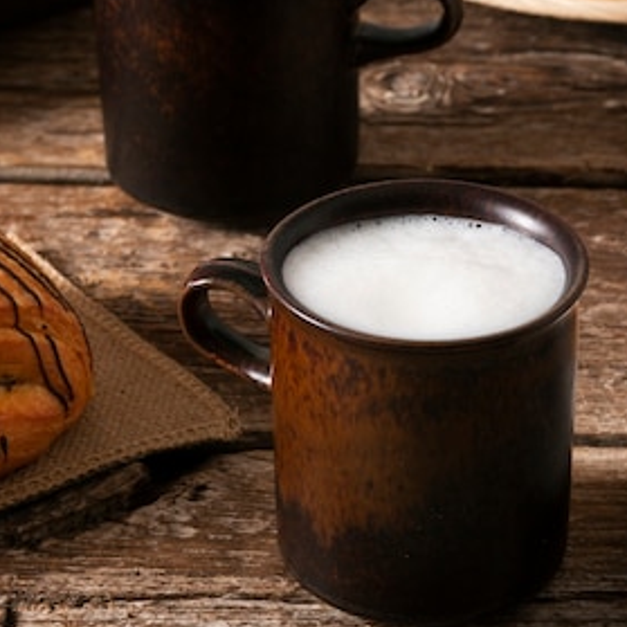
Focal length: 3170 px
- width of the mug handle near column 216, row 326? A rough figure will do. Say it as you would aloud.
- One inch
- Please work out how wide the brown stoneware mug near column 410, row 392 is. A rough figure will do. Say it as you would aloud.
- Three inches
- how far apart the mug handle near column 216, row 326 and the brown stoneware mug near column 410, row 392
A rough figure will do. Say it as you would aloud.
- Three inches
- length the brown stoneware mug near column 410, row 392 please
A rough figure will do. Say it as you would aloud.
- Four inches
